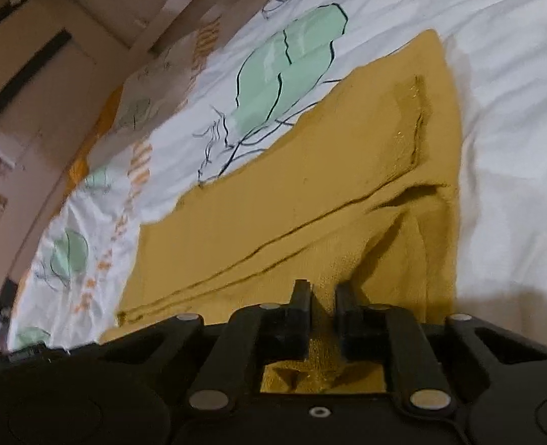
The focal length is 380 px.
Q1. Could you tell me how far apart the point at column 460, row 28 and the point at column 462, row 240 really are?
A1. 18 cm

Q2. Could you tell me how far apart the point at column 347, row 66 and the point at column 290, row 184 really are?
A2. 14 cm

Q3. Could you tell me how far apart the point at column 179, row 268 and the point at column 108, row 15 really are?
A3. 140 cm

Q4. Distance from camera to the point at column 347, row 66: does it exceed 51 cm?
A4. no

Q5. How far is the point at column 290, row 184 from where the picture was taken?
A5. 27 cm

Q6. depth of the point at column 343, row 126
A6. 25 cm

